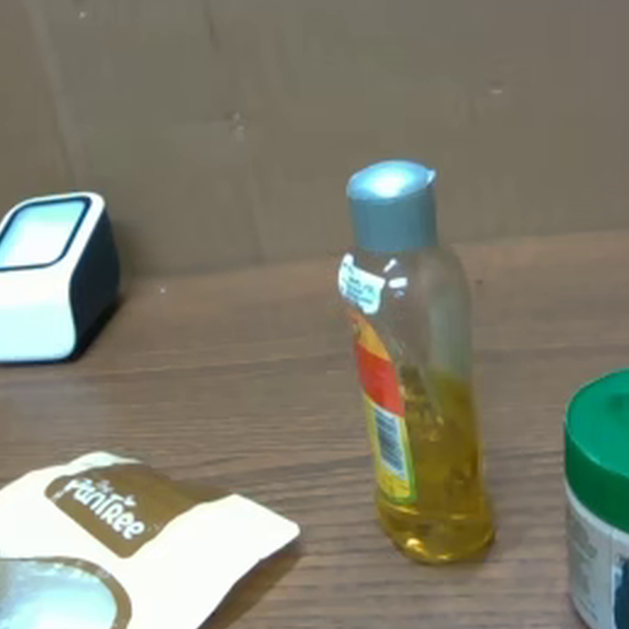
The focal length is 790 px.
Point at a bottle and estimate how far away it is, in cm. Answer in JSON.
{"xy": [403, 274], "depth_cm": 28.6}
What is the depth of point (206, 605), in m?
0.322
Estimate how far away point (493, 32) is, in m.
0.544
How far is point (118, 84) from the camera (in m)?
0.624
